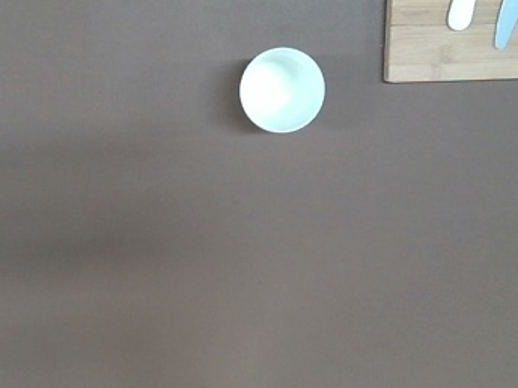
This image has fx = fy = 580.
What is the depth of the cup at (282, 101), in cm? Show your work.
Real span ≈ 7.9 cm
Edge pixels: (282, 47), (282, 133)
Span in the image = 133 − 47 = 86 px
Depth = focal length × real span ÷ span in the image = 580 × 7.9 ÷ 86 = 53.3 cm
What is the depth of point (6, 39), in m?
0.594
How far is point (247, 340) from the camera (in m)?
0.684
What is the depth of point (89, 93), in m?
0.608
